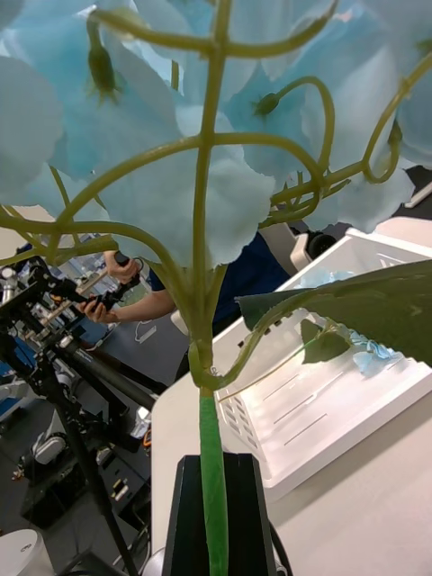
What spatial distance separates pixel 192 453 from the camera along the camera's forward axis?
62.7cm

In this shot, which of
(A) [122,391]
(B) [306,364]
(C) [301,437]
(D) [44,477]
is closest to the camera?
(C) [301,437]

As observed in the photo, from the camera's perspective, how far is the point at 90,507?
200.5 cm

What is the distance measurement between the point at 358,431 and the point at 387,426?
0.04 meters

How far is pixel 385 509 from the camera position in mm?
362

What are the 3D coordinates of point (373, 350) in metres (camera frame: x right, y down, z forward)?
(0.225, 0.086, 0.491)

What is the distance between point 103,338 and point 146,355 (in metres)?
1.18

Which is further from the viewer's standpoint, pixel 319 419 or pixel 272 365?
pixel 272 365

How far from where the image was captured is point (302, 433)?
1.612 ft

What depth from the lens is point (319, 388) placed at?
536 mm

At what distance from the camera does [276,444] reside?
505 millimetres

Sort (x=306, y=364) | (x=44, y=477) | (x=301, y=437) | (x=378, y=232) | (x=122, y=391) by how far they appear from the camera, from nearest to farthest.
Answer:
1. (x=301, y=437)
2. (x=306, y=364)
3. (x=378, y=232)
4. (x=122, y=391)
5. (x=44, y=477)

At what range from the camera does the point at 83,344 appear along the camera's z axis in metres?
1.15

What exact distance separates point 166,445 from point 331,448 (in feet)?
1.24

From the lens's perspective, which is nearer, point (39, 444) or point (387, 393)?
point (387, 393)

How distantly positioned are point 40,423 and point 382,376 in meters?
3.31

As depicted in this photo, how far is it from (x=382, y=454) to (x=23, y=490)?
272.3cm

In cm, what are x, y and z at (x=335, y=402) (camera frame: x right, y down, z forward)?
(17.4, 16.0, 49.5)

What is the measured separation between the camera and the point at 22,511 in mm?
2107

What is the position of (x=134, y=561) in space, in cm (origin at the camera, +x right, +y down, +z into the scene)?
(-30.9, 109.5, 140.6)

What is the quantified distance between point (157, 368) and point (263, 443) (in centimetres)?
233.0

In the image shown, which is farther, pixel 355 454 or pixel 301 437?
pixel 301 437

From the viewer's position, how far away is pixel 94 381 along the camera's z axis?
121.4 cm
